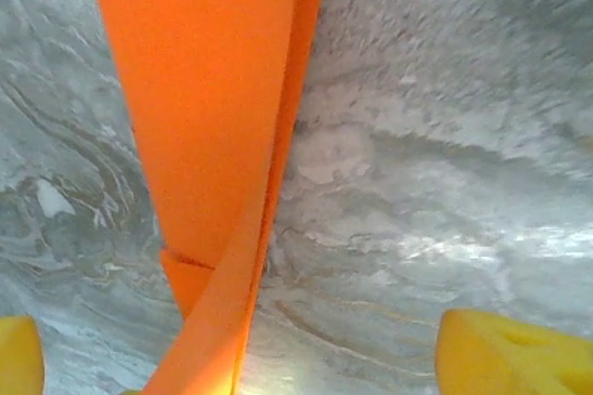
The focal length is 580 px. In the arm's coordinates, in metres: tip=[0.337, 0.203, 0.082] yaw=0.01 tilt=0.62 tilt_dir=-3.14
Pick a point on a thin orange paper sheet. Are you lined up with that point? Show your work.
Thin orange paper sheet: at (210, 31)
Spot straight below the gripper: (395, 168)
Error right in the image: about -0.052 m
Error up in the image: about 0.028 m
Image right, in the arm's axes = (cos(yaw), sin(yaw)) = (cos(0.01), sin(0.01)) = (1.000, 0.010)
Image up, in the arm's axes = (-sin(yaw), cos(yaw)) = (-0.010, 1.000)
Move = error right * image right + error up * image up = -0.052 * (1.000, 0.010) + 0.028 * (-0.010, 1.000) = (-0.052, 0.027) m
Goal = tip + move = (0.337, 0.203) + (-0.052, 0.027) = (0.285, 0.230) m
Length of the move = sqrt((-0.052)^2 + 0.027^2) = 0.059 m
Lined up (within 0.02 m)? 0.059 >= 0.02, so no
